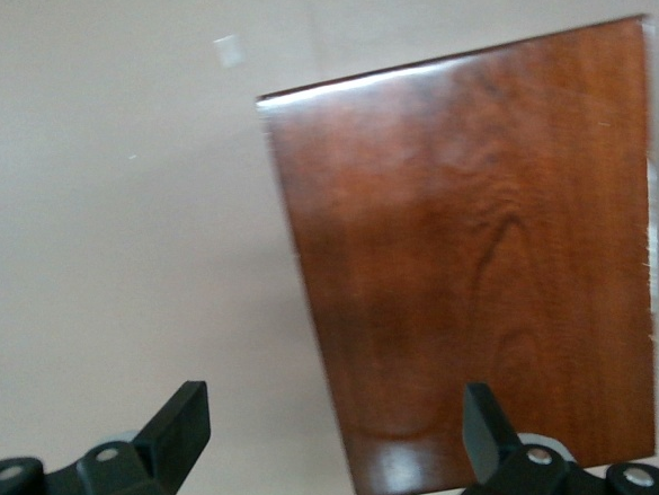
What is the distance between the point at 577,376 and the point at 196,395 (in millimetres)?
310

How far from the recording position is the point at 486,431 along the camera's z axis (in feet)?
0.393

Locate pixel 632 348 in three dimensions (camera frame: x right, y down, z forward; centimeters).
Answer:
(23.5, 7.8, 32.6)

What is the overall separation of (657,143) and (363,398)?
1.460 ft

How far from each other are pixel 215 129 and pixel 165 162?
74mm

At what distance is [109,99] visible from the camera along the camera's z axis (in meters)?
0.508

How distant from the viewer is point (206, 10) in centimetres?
47.8

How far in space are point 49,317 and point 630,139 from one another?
2.184 feet

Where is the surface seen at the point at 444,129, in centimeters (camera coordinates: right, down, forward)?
(7.8, -8.0, 29.3)

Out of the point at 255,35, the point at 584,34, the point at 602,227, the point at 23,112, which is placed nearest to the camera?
the point at 584,34

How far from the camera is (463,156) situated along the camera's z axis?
0.973ft

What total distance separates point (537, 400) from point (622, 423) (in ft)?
0.246

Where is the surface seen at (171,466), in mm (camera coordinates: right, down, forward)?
(-45, 63, 126)

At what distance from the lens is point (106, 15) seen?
0.485 m

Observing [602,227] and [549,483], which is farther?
[602,227]

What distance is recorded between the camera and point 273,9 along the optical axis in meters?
0.474

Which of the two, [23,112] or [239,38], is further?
[23,112]

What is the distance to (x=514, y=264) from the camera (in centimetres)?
31.3

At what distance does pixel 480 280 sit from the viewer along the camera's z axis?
317mm

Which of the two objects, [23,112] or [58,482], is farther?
[23,112]

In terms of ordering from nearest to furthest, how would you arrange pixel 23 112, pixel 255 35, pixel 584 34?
1. pixel 584 34
2. pixel 255 35
3. pixel 23 112

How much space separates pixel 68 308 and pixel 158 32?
0.363 meters

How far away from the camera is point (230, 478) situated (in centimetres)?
63.2
